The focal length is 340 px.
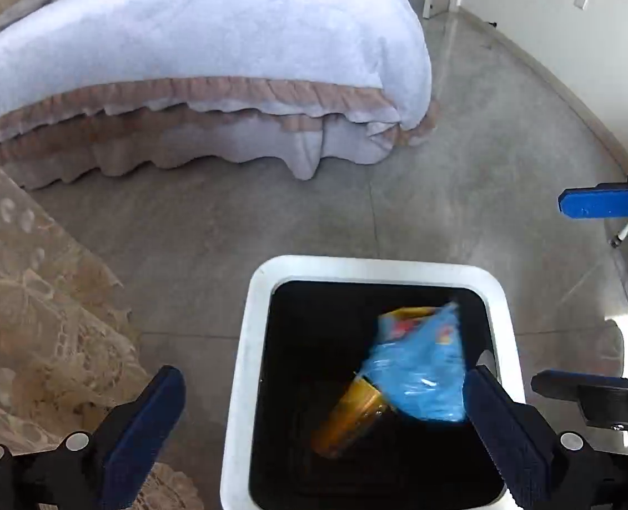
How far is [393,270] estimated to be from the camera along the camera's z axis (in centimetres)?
26.5

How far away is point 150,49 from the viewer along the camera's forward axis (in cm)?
49.9

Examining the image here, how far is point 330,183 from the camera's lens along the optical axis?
0.756 metres

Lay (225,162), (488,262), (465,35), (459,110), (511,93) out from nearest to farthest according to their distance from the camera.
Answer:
1. (488,262)
2. (225,162)
3. (459,110)
4. (511,93)
5. (465,35)

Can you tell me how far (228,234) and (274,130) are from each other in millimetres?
228

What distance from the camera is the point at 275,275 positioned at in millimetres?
261

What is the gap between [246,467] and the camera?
177mm

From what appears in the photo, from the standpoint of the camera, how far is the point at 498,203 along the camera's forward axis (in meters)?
0.746

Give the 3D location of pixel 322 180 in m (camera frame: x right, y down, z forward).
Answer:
(0.018, -0.168, 0.761)

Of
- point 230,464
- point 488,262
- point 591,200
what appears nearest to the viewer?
point 591,200

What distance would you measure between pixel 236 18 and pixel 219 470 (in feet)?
2.331

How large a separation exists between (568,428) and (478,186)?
60.0cm

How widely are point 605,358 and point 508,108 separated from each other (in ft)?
3.282

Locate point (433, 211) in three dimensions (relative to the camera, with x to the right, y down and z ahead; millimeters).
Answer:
(262, -98, 717)

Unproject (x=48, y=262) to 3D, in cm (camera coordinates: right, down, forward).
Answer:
(-28.7, 0.3, 28.8)

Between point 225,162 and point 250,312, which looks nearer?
point 250,312

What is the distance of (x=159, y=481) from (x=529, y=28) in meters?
2.437

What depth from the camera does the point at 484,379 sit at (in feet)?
0.312

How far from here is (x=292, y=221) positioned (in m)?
0.687

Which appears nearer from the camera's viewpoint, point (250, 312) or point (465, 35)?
point (250, 312)

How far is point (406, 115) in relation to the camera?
58.3cm

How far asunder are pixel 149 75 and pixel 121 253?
36.9 centimetres

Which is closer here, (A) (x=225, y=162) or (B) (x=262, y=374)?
(B) (x=262, y=374)
